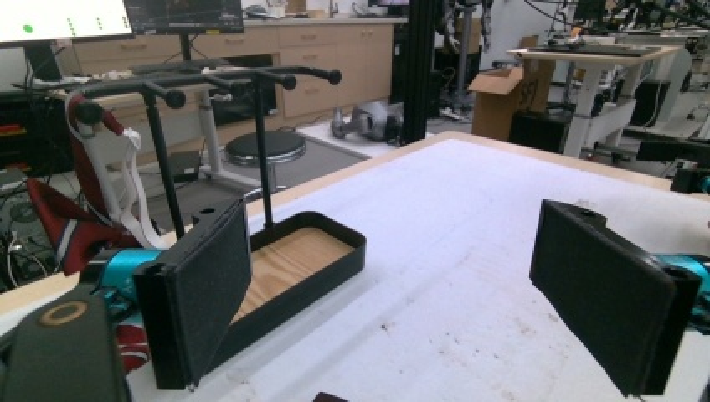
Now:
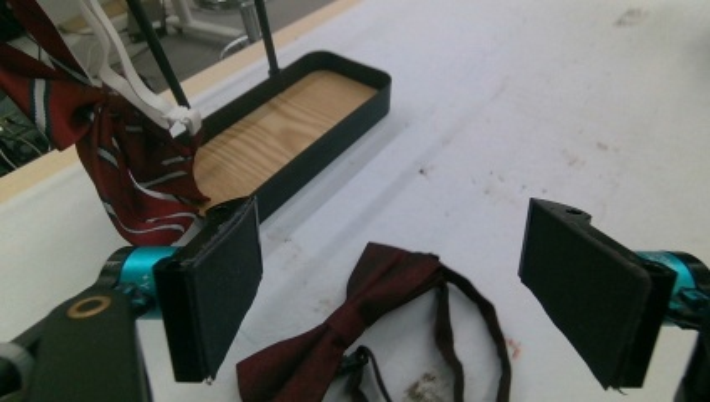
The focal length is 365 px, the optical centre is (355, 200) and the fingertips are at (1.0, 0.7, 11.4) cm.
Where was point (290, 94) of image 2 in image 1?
[279, 245]
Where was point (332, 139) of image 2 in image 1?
[306, 288]
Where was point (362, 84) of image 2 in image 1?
[343, 242]
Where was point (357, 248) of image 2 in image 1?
[308, 397]
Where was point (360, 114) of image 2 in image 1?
[336, 268]
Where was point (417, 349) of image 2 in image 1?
out of view
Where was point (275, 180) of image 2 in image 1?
[246, 320]
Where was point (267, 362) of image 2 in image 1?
out of view
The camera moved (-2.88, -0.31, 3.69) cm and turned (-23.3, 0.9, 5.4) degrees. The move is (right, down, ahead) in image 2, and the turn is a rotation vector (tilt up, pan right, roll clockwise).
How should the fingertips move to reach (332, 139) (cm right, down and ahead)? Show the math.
Same point in image 1: (306, 288)
Lens distortion: small
Corrected for the turn = (306, 288) rotated by (23.3, -0.9, -5.4) degrees = (302, 142)
Shift in x = 302 − 332 = -30 px
Pixels from centre = 302 − 355 = -53 px
Depth = (focal length × move right − pixels from centre × move ahead) ÷ shift = (365 × (-2.88) − (-53) × 3.69) ÷ (-30) = (-1051.2 − (-195.57)) ÷ (-30) = -855.63 ÷ (-30) = 28.5 cm
Right of the camera = (x − centre x) × depth ÷ focal length = (332 − 355) × 28.5 ÷ 365 = -1.8 cm
Down from the camera = (y − centre y) × depth ÷ focal length = (139 − 200) × 28.5 ÷ 365 = -4.8 cm
From the fingertips = (right, down, depth) − fingertips = (-1.8, -4.8, 28.5) − (1.0, 0.7, 11.4) = (-2.8, -5.5, 17.1) cm
Would the fingertips close on that exact spot? no
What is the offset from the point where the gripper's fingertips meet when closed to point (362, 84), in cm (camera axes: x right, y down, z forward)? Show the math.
Same point in image 1: (343, 242)
Lens distortion: small
Corrected for the turn = (343, 242) rotated by (23.3, -0.9, -5.4) degrees = (334, 92)
Shift in x = 334 − 362 = -28 px
Pixels from centre = 334 − 355 = -21 px
Depth = (focal length × move right − pixels from centre × move ahead) ÷ shift = (365 × (-2.88) − (-21) × 3.69) ÷ (-28) = (-1051.2 − (-77.49)) ÷ (-28) = -973.71 ÷ (-28) = 34.8 cm
Right of the camera = (x − centre x) × depth ÷ focal length = (362 − 355) × 34.8 ÷ 365 = 0.7 cm
Down from the camera = (y − centre y) × depth ÷ focal length = (84 − 200) × 34.8 ÷ 365 = -11.1 cm
From the fingertips = (right, down, depth) − fingertips = (0.7, -11.1, 34.8) − (1.0, 0.7, 11.4) = (-0.3, -11.8, 23.4) cm
Would the fingertips close on that exact spot? no
